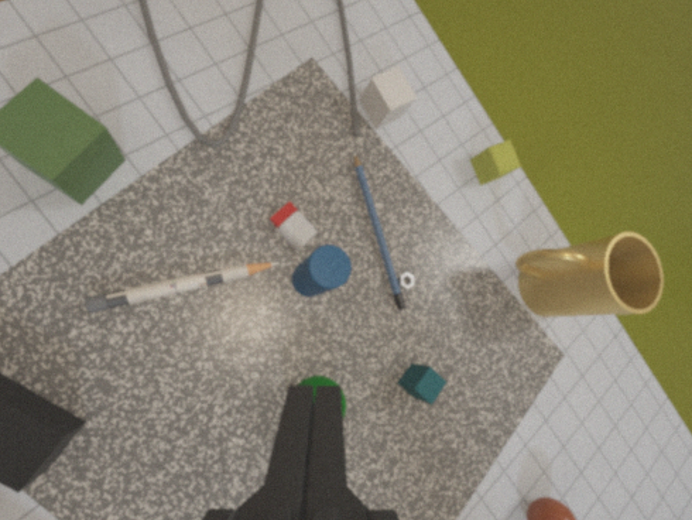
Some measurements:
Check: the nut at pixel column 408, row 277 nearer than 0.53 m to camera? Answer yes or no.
yes
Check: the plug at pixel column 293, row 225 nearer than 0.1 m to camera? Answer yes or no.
no
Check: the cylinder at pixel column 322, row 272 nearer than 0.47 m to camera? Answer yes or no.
yes
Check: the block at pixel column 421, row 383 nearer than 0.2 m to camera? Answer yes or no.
no
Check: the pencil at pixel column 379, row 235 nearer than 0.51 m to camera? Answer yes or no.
yes
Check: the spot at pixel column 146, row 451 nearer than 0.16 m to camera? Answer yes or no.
no
